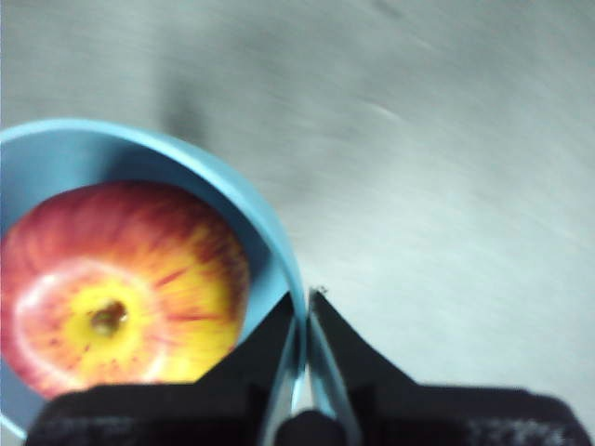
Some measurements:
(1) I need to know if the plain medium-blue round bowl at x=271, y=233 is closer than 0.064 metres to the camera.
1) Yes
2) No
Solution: 2
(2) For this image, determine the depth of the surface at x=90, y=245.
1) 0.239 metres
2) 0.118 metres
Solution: 2
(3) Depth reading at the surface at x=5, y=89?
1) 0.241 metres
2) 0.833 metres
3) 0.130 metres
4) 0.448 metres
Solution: 1
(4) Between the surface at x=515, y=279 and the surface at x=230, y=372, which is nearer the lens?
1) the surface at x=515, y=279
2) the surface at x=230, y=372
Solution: 2
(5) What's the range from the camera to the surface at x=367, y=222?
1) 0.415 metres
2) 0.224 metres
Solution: 2
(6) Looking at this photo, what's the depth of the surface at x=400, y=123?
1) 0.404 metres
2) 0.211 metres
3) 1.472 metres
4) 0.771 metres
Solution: 2
